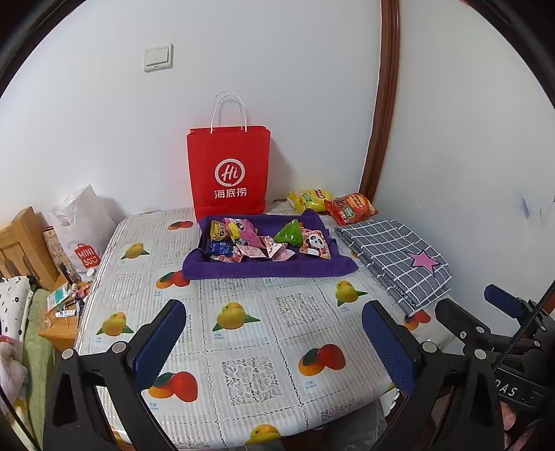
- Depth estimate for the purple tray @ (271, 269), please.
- 44.9 centimeters
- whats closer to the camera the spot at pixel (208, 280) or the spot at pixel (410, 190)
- the spot at pixel (208, 280)
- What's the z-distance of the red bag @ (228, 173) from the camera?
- 56.3 centimeters
